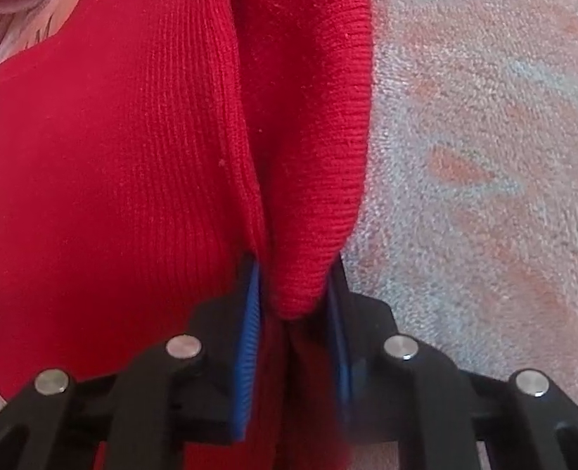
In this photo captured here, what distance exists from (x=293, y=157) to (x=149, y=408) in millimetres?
70

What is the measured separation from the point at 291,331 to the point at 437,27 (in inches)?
3.52

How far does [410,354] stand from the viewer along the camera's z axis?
0.259ft

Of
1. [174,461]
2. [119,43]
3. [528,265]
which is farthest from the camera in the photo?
[119,43]

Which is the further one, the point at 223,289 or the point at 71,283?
the point at 71,283

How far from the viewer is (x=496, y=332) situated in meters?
0.09

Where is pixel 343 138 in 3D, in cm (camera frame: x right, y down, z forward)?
(1.3, -2.3, 10.4)

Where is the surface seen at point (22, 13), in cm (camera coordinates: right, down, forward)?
(-32.7, -25.2, 39.7)

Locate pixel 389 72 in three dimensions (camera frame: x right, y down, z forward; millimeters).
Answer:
(27, -43, 108)

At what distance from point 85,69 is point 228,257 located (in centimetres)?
14.2

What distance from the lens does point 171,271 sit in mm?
136

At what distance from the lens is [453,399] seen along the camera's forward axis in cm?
6.7

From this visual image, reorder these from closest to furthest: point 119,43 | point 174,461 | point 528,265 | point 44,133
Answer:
1. point 174,461
2. point 528,265
3. point 119,43
4. point 44,133

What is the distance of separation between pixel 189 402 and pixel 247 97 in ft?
0.29

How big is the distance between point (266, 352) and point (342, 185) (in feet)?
0.16

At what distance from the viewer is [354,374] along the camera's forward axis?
78 mm

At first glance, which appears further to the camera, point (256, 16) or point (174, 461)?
point (256, 16)

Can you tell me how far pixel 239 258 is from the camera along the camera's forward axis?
0.12 metres

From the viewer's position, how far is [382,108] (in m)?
0.11

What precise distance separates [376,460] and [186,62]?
5.35 inches

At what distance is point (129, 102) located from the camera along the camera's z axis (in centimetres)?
15.7

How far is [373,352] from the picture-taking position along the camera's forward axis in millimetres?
82

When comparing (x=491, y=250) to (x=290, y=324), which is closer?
(x=491, y=250)
